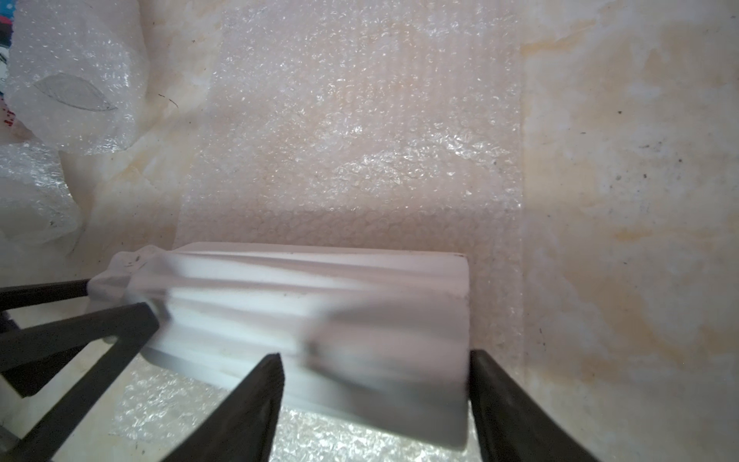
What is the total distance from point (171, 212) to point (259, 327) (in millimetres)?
231

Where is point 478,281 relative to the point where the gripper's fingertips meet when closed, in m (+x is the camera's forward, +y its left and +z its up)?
(0.076, -0.070, 0.017)

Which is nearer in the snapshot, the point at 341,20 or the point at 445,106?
the point at 445,106

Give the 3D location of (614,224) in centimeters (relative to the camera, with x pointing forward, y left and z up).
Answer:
(15.5, -14.6, 0.2)

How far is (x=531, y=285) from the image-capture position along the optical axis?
0.162 m

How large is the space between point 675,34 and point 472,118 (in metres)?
0.130

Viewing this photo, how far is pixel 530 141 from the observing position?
17.9cm

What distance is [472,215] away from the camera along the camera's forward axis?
0.592 feet

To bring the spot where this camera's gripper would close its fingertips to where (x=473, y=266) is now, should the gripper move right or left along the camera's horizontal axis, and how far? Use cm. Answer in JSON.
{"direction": "right", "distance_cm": 6.8}

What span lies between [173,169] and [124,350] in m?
0.230

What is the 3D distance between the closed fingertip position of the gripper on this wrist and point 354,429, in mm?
119

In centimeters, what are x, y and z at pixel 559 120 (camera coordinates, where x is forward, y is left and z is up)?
(17.6, -12.8, 6.8)

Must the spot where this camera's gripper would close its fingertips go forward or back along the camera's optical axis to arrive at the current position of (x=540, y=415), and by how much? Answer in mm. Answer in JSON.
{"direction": "back", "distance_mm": 28}

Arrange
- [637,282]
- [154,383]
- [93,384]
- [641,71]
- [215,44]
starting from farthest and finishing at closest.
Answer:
[215,44] → [154,383] → [641,71] → [637,282] → [93,384]

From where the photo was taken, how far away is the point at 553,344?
0.152m

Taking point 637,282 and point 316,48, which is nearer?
point 637,282

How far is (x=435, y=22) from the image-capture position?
220 millimetres

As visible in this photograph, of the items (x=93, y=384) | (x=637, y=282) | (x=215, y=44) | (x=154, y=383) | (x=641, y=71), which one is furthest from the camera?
(x=215, y=44)

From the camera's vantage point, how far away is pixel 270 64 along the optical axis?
273mm

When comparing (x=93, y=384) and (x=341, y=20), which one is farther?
(x=341, y=20)

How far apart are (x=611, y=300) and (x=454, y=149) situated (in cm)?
12.9

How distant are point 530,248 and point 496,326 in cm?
5.1

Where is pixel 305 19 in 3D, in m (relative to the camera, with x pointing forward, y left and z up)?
(0.269, 0.069, 0.202)

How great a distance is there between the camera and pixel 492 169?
0.182m

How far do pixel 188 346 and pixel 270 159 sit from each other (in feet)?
0.525

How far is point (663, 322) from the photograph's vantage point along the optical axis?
0.457ft

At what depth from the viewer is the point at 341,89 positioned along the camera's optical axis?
235mm
